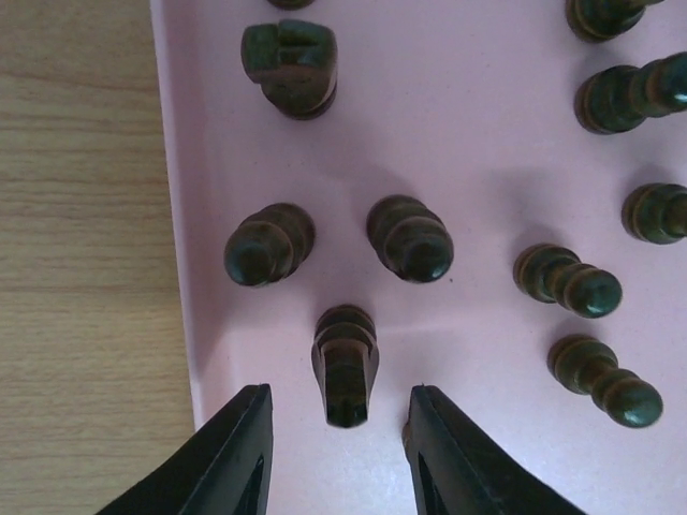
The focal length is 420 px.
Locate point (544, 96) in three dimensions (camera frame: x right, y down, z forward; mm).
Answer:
(51, -41, 104)

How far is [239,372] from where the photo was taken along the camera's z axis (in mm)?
117

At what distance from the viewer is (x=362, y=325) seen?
0.348ft

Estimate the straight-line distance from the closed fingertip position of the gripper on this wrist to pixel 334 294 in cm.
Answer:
3.1

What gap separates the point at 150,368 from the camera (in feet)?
0.394

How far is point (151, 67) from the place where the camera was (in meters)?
0.105

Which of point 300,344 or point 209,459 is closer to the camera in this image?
point 209,459

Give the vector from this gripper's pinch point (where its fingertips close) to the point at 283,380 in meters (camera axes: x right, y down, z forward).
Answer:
(-0.016, -0.001, 0.022)

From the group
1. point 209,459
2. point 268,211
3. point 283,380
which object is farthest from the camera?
point 283,380

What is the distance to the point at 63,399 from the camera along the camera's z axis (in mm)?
122

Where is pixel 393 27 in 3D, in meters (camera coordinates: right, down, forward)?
(0.013, -0.057, 0.101)

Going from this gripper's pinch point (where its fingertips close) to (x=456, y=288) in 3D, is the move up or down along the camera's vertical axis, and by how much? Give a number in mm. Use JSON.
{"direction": "up", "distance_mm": 27}

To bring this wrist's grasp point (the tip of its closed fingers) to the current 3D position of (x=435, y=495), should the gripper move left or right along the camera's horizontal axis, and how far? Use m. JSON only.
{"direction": "right", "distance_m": 0.017}

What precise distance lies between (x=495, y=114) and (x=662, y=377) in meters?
0.088

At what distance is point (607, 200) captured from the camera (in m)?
0.109

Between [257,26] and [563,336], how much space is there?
10.7 centimetres

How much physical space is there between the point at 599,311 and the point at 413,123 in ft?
0.198

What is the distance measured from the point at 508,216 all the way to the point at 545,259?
15 millimetres

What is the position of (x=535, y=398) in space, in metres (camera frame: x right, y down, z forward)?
(0.056, 0.040, 0.119)

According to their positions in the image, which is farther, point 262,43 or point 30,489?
point 30,489

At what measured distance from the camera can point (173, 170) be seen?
0.097 metres

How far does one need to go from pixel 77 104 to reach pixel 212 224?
0.046 metres

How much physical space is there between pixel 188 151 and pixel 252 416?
0.209 ft

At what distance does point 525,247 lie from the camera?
0.111 meters

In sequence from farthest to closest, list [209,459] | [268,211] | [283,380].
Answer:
[283,380] → [268,211] → [209,459]

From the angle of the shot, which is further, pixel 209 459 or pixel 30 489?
pixel 30 489

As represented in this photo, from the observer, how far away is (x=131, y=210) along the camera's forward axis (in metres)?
0.112
